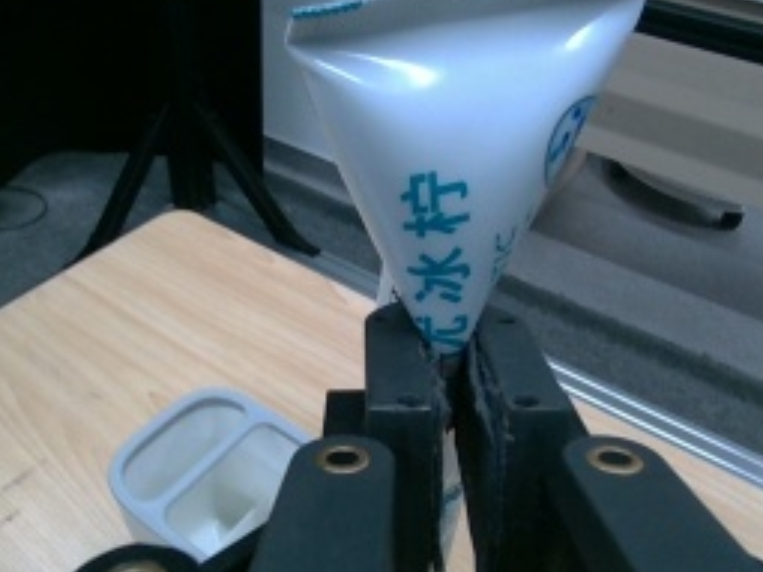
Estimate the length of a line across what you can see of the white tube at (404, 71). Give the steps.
True size ≈ 3.7 cm
Endpoints: (295, 12), (566, 158)
Size in pixels = √((566 − 295)² + (158 − 12)²) = 308 px
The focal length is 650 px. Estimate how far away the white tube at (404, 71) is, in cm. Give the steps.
Depth = focal length × true size ÷ size in pixels = 650 × 3.7 ÷ 308 = 7.8 cm
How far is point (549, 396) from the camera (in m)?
0.079
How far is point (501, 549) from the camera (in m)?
0.080
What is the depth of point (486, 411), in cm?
8.5
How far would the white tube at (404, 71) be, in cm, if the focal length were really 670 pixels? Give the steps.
Depth = focal length × true size ÷ size in pixels = 670 × 3.7 ÷ 308 = 8.0 cm
